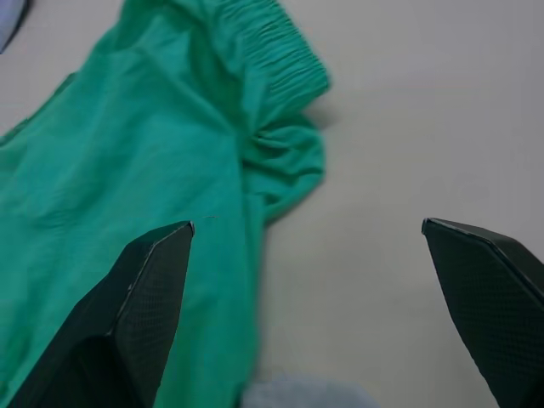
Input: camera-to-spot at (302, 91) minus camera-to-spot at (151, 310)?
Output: around 0.087 meters
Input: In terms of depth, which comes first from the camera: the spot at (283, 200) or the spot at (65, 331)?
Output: the spot at (65, 331)
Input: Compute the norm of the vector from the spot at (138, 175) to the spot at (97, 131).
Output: around 0.037 meters
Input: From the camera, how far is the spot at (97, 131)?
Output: around 0.178 meters
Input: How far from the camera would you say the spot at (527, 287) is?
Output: around 0.061 meters
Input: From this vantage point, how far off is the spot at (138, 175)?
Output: around 0.168 meters
